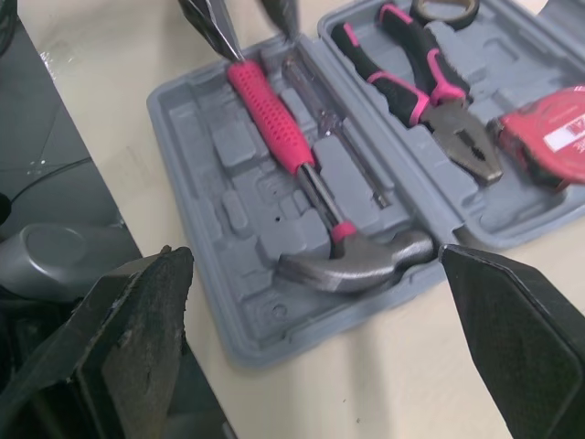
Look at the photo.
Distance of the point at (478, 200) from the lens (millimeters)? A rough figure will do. Roughly 202 millimeters
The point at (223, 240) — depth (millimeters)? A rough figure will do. Roughly 202 millimeters
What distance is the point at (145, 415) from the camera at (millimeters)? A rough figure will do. Roughly 66 millimeters
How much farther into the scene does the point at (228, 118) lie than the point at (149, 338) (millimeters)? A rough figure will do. Roughly 179 millimeters
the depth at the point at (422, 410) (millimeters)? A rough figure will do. Roughly 173 millimeters
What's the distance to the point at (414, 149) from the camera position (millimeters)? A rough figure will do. Roughly 198 millimeters
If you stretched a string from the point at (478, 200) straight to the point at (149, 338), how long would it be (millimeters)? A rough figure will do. Roughly 191 millimeters
